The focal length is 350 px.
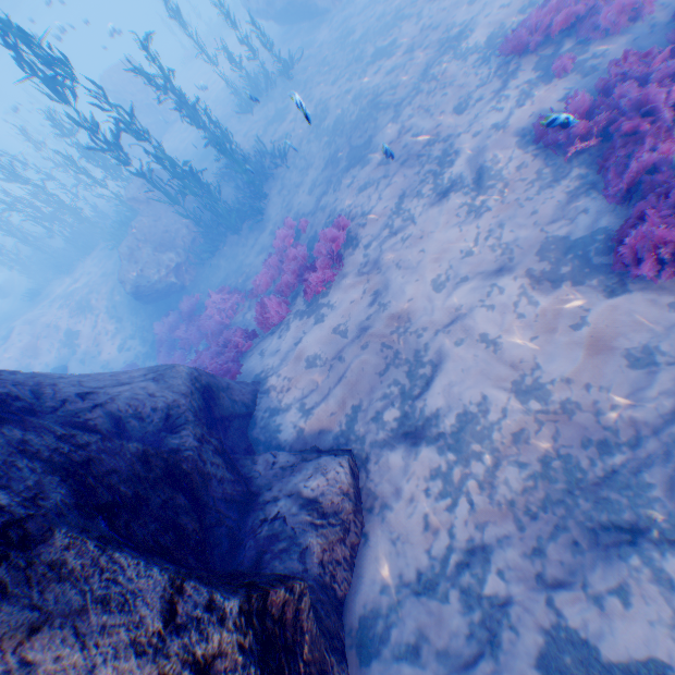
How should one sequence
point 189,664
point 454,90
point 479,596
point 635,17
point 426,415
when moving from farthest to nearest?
point 454,90, point 635,17, point 426,415, point 479,596, point 189,664

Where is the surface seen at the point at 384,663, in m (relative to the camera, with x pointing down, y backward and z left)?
(3.46, -3.75, -0.50)

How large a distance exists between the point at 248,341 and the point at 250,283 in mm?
3816

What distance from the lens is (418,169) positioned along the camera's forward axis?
8.52 m

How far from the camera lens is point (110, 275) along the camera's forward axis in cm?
1835

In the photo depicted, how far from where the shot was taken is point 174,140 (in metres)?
23.7

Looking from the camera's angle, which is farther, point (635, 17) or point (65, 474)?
point (635, 17)

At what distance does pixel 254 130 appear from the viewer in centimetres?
1647

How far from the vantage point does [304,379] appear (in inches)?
283

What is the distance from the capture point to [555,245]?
5.73 metres

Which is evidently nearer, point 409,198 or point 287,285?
point 409,198

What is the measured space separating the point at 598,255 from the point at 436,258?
2.62 meters

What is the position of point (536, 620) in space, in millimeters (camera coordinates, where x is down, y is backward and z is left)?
(2899, -3616, -2041)

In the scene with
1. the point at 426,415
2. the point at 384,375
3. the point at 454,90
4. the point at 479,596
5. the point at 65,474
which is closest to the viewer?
the point at 65,474

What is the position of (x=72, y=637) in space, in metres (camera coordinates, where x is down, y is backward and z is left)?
(1.75, -2.06, 1.55)

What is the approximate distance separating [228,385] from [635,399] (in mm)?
6619

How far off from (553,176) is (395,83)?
742cm

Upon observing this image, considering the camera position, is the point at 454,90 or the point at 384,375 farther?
the point at 454,90

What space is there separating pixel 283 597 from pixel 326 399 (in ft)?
12.4

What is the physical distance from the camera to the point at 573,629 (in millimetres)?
3469

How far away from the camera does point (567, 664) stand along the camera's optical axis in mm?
3324

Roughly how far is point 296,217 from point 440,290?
7.26 meters

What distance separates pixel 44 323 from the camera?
18.5 meters
